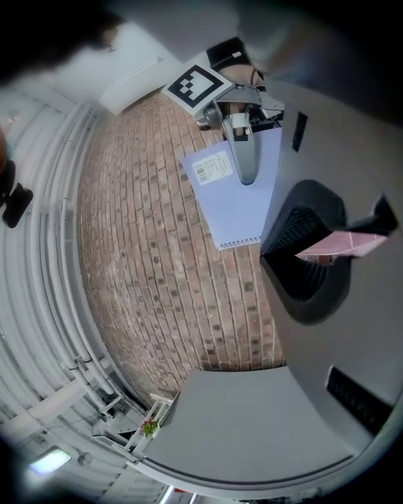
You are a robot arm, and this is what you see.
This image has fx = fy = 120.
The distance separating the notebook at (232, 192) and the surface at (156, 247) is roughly forty-nine centimetres.
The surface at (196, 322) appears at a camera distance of fifty-four centimetres.
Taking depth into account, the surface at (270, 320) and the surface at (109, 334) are one hundred twenty-four centimetres apart.
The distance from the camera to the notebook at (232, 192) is eighteen centimetres.
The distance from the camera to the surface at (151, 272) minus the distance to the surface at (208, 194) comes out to forty centimetres.
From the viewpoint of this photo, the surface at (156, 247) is fifty-eight centimetres away.
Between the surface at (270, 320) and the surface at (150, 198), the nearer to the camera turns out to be the surface at (270, 320).
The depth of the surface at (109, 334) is seventy-six centimetres.
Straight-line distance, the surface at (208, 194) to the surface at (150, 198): fifty-two centimetres.
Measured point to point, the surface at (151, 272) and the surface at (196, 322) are thirty-five centimetres apart.
